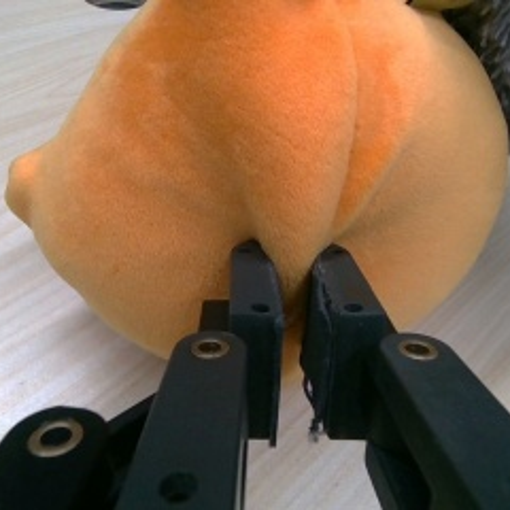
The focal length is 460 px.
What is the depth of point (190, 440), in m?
0.05
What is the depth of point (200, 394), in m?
0.06
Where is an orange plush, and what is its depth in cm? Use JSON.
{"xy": [285, 122], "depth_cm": 9.2}
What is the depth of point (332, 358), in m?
0.08
